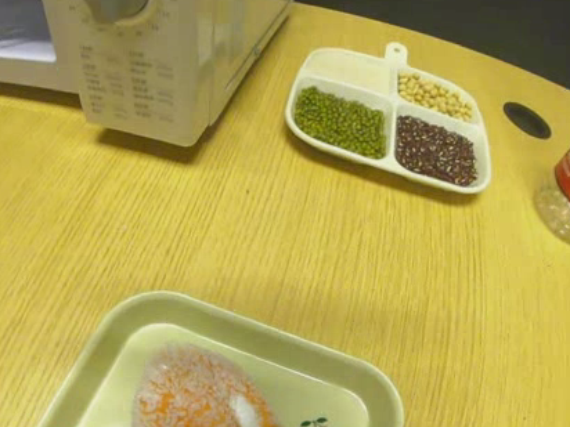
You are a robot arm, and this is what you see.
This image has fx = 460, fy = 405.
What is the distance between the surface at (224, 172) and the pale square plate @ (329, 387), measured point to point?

approx. 6 inches

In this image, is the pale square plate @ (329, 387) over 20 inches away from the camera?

nope

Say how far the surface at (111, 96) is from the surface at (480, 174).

approx. 10 inches

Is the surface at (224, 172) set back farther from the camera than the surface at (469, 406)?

yep

